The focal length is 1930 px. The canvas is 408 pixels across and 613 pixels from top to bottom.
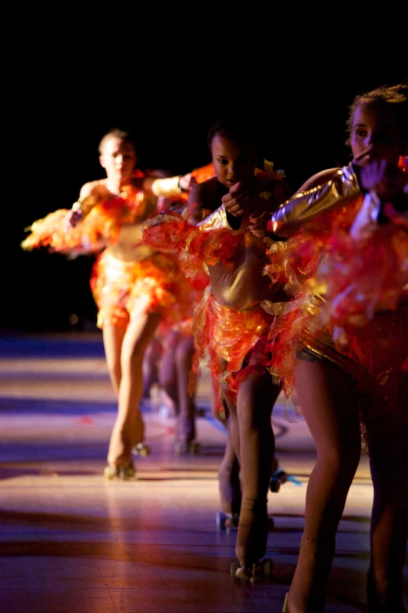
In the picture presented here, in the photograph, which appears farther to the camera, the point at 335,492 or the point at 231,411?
the point at 231,411

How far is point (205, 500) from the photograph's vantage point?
34.4ft

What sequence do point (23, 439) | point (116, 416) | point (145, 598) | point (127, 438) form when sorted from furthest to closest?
point (116, 416) > point (23, 439) > point (127, 438) > point (145, 598)

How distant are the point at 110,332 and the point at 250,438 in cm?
455

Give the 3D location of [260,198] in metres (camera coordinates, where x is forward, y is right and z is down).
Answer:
(7.54, 0.22, -0.42)

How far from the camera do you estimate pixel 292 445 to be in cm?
1447

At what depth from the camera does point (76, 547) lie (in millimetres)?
8406

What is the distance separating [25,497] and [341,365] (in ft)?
15.8

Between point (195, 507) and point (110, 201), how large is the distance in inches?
98.6

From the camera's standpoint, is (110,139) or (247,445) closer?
(247,445)

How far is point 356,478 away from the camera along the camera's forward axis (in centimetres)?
1187

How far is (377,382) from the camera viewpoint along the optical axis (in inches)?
235

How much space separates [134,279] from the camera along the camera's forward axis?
12.1 m

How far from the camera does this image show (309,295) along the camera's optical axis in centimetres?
616

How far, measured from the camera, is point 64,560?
7.98 metres

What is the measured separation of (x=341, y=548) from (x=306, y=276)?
2356 millimetres

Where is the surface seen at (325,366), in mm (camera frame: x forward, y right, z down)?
(5957, 375, 186)

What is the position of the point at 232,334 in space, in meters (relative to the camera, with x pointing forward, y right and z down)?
(7.83, 0.12, 0.11)

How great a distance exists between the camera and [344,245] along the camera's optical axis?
512 cm

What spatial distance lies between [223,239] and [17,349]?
89.1ft

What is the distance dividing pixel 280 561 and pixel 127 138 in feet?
14.5

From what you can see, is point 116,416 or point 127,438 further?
point 116,416

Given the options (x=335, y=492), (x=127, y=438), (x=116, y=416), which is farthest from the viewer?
(x=116, y=416)
